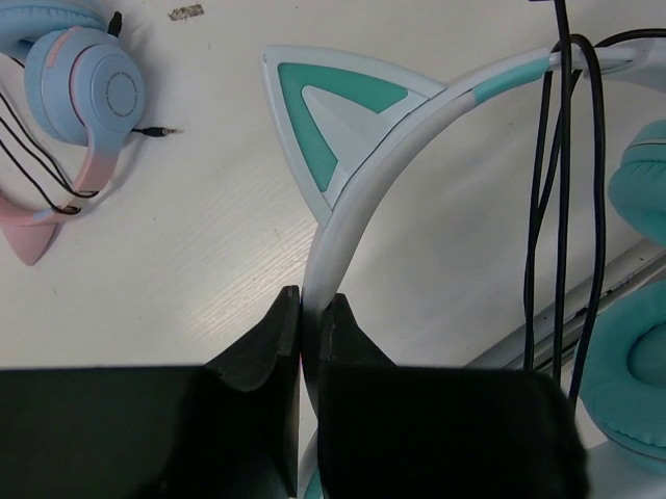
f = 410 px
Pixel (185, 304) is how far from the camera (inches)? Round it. 14 in
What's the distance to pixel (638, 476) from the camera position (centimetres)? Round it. 15 cm
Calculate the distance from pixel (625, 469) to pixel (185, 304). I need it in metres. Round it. 0.32 m
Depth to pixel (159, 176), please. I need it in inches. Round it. 14 in
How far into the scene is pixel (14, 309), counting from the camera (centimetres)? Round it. 38 cm
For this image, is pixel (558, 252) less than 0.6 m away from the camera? yes
